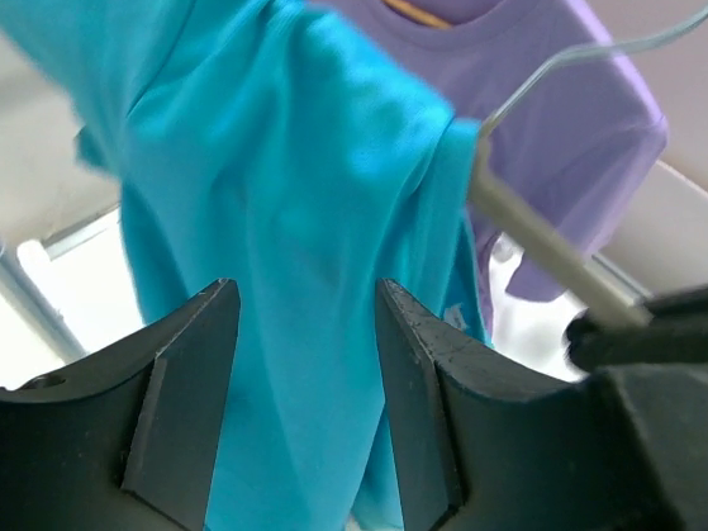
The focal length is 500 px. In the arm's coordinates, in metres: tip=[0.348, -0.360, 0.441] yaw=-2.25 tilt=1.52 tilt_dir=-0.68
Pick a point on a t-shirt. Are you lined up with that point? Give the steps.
T-shirt: at (269, 176)
Spot straight below the gripper: (297, 359)
Error right in the picture: about -0.013 m
Error up in the picture: about 0.041 m
Picture right, in the arm's axes = (cos(yaw), sin(yaw)) = (cos(-2.25), sin(-2.25)) = (-0.628, -0.778)
Picture up, in the arm's axes = (-sin(yaw), cos(yaw)) = (0.778, -0.628)
Move = error right * picture right + error up * picture up = -0.013 * (-0.628, -0.778) + 0.041 * (0.778, -0.628) = (0.040, -0.016) m
Target = tip + move = (0.348, -0.360) + (0.040, -0.016) = (0.388, -0.376) m
Distance to move = sqrt(0.040^2 + (-0.016)^2) = 0.043 m
Lined up (within 0.02 m)? 0.043 >= 0.02, so no
